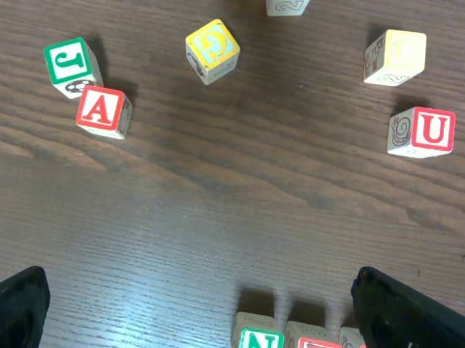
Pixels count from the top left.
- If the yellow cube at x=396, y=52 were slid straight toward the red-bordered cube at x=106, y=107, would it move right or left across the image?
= left
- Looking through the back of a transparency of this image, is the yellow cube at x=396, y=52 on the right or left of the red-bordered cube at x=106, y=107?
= left
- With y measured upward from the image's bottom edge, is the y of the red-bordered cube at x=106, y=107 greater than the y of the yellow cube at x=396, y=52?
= no
